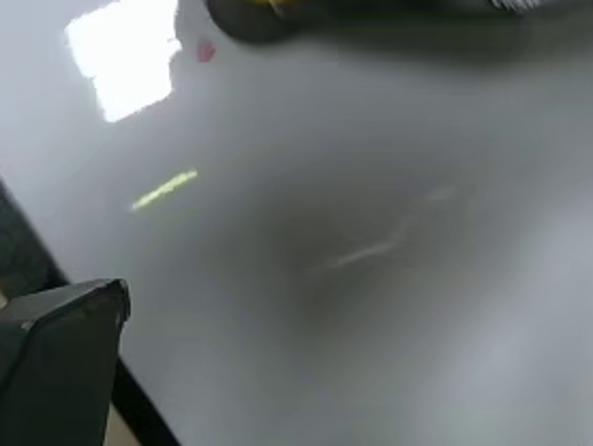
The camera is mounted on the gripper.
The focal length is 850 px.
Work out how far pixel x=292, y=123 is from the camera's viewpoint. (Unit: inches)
Approx. 5.5 inches
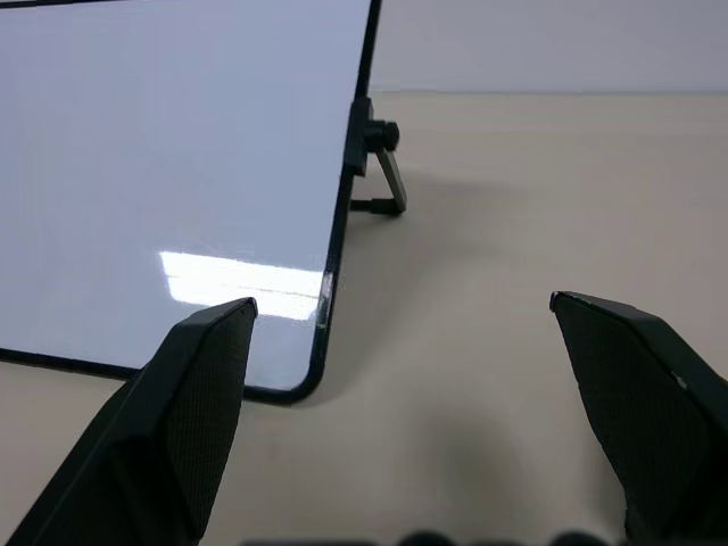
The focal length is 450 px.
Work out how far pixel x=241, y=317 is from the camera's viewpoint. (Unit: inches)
Approx. 3.8 inches
